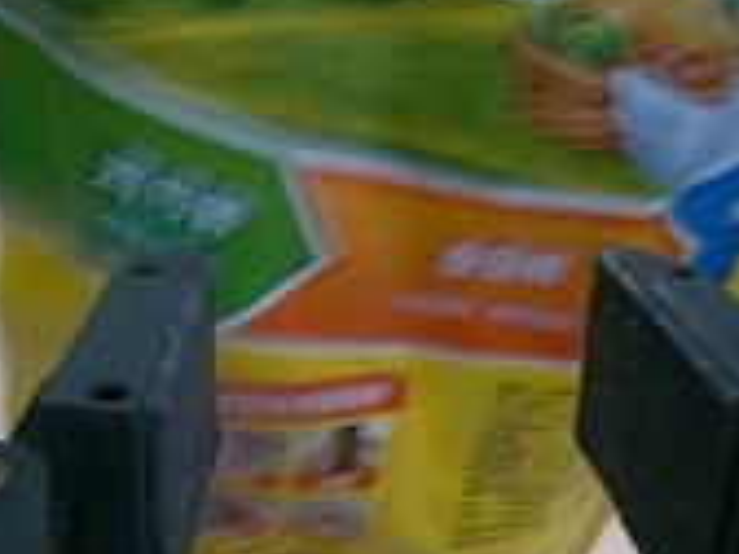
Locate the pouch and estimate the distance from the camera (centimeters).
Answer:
(398, 81), 12.0 centimeters

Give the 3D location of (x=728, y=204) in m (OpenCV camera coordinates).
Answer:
(0.053, -0.011, 0.145)

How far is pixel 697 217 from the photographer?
143 millimetres

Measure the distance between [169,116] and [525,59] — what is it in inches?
1.76

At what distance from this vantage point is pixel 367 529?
159mm

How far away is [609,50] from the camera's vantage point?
4.87 inches

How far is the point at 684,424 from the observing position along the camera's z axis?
83mm

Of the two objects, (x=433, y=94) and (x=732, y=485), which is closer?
(x=732, y=485)

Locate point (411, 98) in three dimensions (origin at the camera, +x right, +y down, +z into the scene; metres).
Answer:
(0.005, -0.022, 0.122)

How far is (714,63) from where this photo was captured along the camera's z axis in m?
0.129

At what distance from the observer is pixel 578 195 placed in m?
0.135

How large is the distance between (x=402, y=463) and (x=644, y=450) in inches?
2.64

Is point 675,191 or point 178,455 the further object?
point 675,191

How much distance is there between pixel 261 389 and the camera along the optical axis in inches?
5.42

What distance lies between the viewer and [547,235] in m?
0.137

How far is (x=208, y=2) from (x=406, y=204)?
0.124 feet

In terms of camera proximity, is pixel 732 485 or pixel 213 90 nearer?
pixel 732 485

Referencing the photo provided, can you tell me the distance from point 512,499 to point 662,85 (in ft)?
0.248
